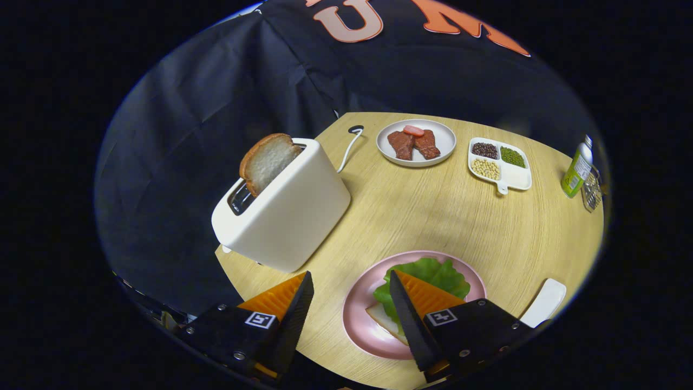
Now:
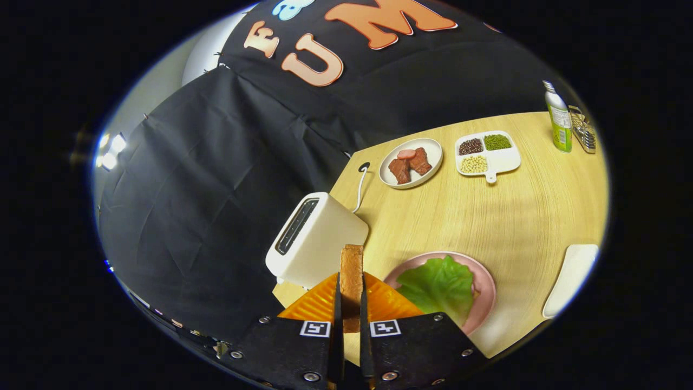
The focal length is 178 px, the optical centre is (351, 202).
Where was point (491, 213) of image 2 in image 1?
[493, 223]
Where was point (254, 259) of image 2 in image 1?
[202, 206]
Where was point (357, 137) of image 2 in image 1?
[353, 99]
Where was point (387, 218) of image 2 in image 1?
[375, 193]
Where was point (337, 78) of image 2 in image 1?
[366, 39]
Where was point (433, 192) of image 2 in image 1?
[436, 181]
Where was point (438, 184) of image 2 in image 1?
[443, 174]
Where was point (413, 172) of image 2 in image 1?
[417, 152]
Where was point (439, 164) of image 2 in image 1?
[449, 155]
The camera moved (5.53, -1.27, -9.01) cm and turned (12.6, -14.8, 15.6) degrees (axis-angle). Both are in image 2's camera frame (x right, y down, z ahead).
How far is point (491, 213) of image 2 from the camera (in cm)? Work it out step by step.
Same point in image 1: (493, 223)
Lens distortion: too large to triangulate
Estimated depth: about 24.8 cm
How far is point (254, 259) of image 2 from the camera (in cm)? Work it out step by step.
Same point in image 1: (202, 206)
Lens distortion: too large to triangulate
Estimated depth: about 83.4 cm
